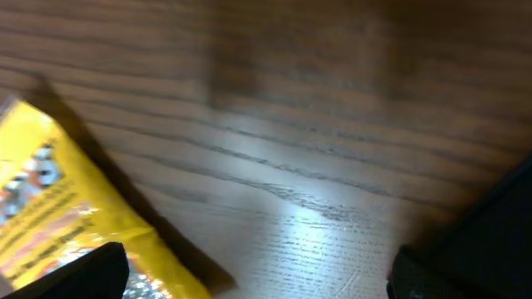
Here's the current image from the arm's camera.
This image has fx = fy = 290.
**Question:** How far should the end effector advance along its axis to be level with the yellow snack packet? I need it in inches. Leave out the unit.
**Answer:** 2.1

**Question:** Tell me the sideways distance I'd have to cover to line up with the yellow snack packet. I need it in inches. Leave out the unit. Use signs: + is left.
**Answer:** 4.3

